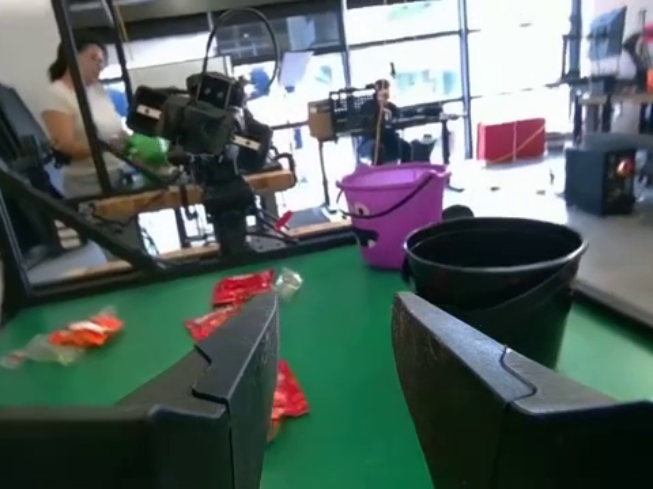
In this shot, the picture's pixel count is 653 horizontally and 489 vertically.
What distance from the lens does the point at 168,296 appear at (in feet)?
2.333

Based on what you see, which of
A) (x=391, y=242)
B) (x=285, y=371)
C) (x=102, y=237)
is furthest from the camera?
(x=102, y=237)

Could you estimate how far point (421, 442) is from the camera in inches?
3.56

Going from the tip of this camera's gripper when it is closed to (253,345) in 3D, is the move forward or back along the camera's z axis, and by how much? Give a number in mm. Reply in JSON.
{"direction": "back", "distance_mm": 34}

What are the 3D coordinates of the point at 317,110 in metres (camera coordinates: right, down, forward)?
(-0.086, -1.228, 4.063)

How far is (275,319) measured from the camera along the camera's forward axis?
97 millimetres

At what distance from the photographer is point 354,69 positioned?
14.376 feet

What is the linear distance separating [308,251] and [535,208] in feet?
11.192

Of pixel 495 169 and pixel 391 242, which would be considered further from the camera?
pixel 495 169

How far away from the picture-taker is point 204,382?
0.208 ft

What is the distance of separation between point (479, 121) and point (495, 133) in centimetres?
21.0

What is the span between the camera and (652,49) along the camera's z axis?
3.290 m

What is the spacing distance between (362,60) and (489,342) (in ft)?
15.288

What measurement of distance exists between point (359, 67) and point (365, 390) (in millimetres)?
4396

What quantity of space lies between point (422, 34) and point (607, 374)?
448.2cm

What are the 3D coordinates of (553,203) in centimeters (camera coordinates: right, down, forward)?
(196.4, -36.1, 393.7)

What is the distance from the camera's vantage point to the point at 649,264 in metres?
2.609

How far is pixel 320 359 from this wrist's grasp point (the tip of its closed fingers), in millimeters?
374

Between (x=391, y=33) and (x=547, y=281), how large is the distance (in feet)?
14.691

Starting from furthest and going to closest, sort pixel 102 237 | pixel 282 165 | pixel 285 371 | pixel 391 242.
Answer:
1. pixel 282 165
2. pixel 102 237
3. pixel 391 242
4. pixel 285 371

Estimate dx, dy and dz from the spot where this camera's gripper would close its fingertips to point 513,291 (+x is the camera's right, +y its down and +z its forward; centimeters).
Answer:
(13.2, 1.7, 22.4)

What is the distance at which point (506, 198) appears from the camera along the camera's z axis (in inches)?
158.44

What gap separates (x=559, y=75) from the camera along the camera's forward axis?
4334mm

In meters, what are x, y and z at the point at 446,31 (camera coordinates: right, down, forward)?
(1.147, -2.037, 4.272)

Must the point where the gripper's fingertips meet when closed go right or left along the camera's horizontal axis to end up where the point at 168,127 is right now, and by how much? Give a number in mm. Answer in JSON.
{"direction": "left", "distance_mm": 198}

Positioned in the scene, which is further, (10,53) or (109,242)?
(10,53)

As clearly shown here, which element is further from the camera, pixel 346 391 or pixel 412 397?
pixel 346 391
